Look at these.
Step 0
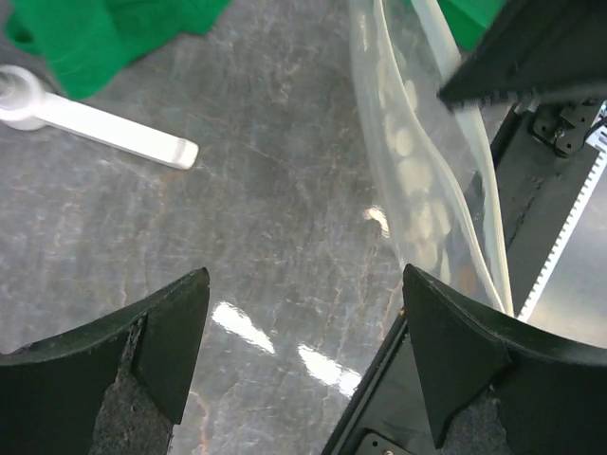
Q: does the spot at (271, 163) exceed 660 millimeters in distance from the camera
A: No
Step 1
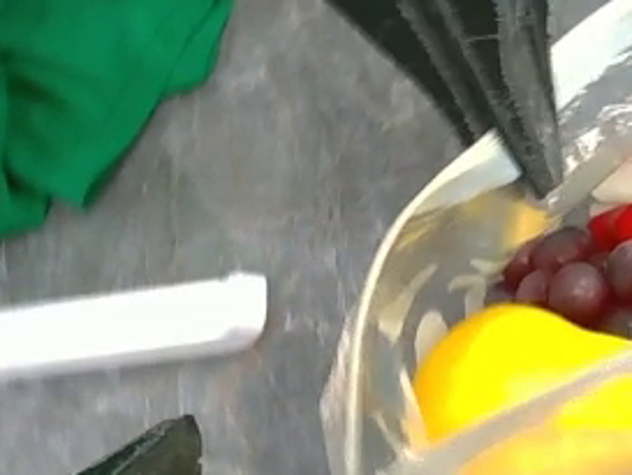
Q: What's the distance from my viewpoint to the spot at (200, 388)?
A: 439 millimeters
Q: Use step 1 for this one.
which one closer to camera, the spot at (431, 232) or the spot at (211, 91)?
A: The spot at (431, 232)
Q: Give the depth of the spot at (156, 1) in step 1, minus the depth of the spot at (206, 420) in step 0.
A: 117 millimeters
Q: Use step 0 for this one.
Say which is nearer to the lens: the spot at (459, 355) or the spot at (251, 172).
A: The spot at (459, 355)
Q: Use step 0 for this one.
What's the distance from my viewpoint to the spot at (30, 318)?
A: 384 millimeters
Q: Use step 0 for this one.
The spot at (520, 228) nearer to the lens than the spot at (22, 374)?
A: No
